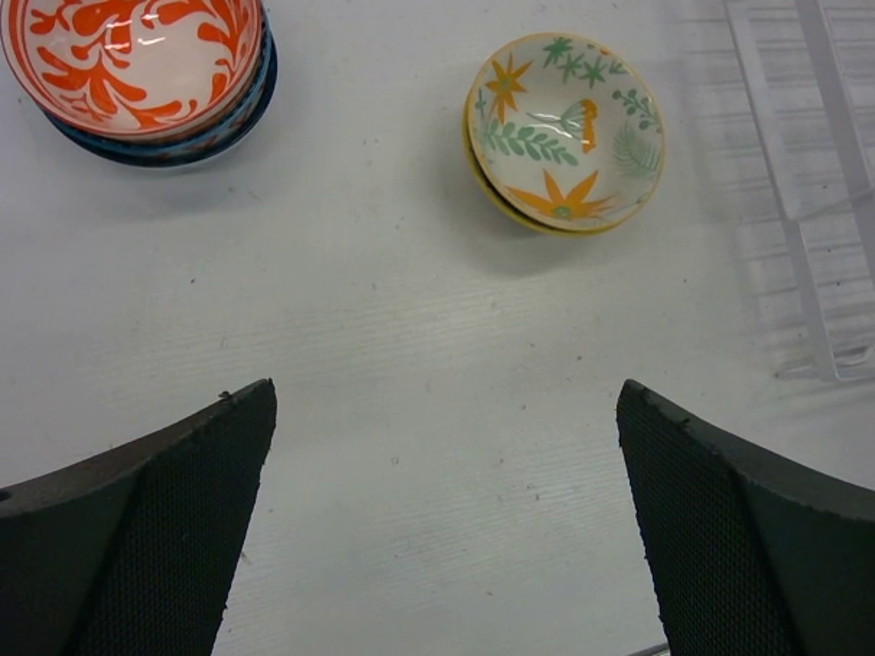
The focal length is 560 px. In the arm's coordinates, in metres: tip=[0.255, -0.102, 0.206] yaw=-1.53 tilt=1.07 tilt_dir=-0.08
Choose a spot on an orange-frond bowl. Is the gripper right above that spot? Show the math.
Orange-frond bowl: pixel (135, 48)
Going straight down, the gripper lands at: (383, 435)
Error right in the picture ≈ -0.144 m
Error up in the picture ≈ 0.202 m
Picture right, in the arm's axes = (cos(yaw), sin(yaw)) = (cos(-1.53), sin(-1.53)) = (0.041, -0.999)
Picture up, in the arm's axes = (-sin(yaw), cos(yaw)) = (0.999, 0.041)
Move = error right × picture right + error up × picture up = -0.144 × (0.041, -0.999) + 0.202 × (0.999, 0.041) = (0.196, 0.152) m
New position = tip + move = (0.255, -0.102) + (0.196, 0.152) = (0.451, 0.050) m
Distance to move = √(0.196² + 0.152²) = 0.248 m
Lined up (within 0.02 m)? 0.248 ≥ 0.02, so no
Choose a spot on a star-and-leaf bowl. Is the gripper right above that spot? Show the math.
Star-and-leaf bowl: pixel (566, 132)
Going straight down, the gripper lands at: (383, 435)
Error right in the picture ≈ 0.111 m
Error up in the picture ≈ 0.198 m
Picture right, in the arm's axes = (cos(yaw), sin(yaw)) = (cos(-1.53), sin(-1.53)) = (0.041, -0.999)
Picture up, in the arm's axes = (-sin(yaw), cos(yaw)) = (0.999, 0.041)
Move = error right × picture right + error up × picture up = 0.111 × (0.041, -0.999) + 0.198 × (0.999, 0.041) = (0.202, -0.103) m
New position = tip + move = (0.255, -0.102) + (0.202, -0.103) = (0.457, -0.205) m
Distance to move = √(0.202² + (-0.103)²) = 0.227 m
Lined up (within 0.02 m)? 0.227 ≥ 0.02, so no
